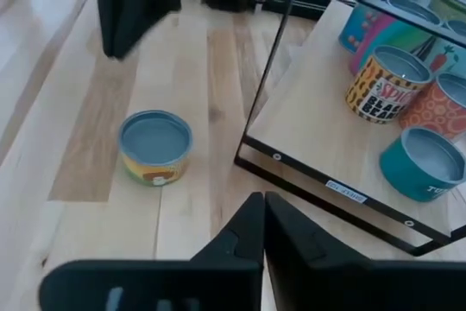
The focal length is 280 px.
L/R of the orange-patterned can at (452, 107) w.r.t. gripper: right
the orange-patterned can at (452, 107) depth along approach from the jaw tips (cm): 18.0
